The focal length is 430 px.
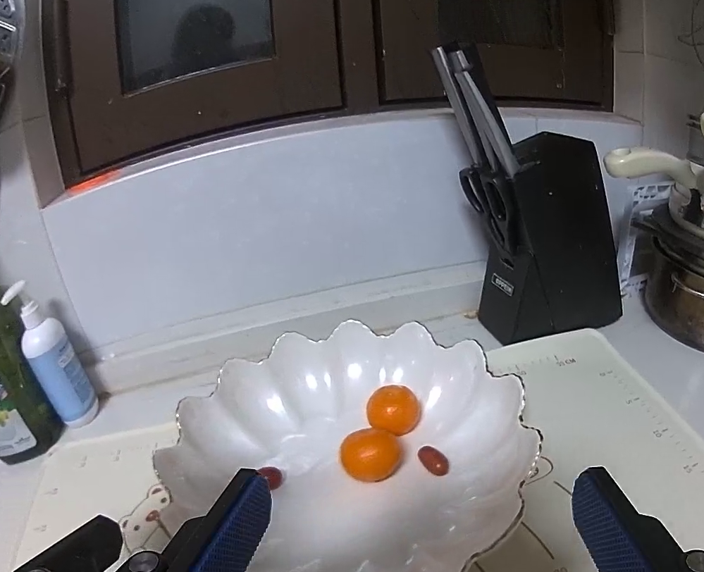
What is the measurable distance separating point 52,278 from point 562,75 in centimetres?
71.7

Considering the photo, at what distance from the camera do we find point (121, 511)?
1.066 feet

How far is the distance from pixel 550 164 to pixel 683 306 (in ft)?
0.811

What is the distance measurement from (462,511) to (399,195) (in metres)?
0.342

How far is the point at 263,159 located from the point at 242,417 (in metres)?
0.261

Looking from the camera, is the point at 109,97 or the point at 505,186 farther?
the point at 109,97

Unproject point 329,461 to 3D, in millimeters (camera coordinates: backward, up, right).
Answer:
(-348, -147, -22)

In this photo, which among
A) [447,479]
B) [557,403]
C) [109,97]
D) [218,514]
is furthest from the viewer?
[109,97]

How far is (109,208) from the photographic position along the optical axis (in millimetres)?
428

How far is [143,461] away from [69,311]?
218 millimetres

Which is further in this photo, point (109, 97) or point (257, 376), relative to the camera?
point (109, 97)

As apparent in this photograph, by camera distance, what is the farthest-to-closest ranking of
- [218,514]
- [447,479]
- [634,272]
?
[634,272] > [447,479] > [218,514]

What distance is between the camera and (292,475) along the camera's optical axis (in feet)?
1.109

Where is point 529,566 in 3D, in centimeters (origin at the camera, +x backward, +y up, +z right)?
(-23.2, -19.0, 11.7)

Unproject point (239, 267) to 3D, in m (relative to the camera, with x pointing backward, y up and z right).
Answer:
(-0.489, 0.024, -0.130)

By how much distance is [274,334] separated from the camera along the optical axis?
0.511 m

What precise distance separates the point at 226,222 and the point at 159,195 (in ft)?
0.274

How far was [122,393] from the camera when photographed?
49.7cm

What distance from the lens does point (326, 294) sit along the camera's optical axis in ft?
1.712

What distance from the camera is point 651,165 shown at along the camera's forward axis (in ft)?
1.076

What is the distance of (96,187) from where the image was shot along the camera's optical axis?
417 millimetres

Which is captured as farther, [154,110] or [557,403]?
[154,110]

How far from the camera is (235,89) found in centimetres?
46.8
